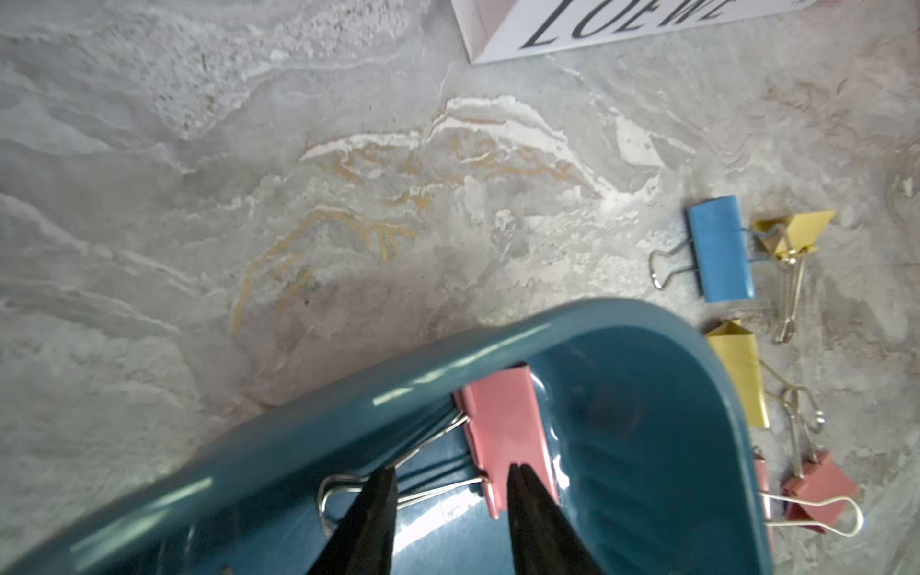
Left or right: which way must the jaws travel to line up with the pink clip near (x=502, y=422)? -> right
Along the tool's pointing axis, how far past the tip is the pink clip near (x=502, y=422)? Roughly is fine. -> Still 2 cm.
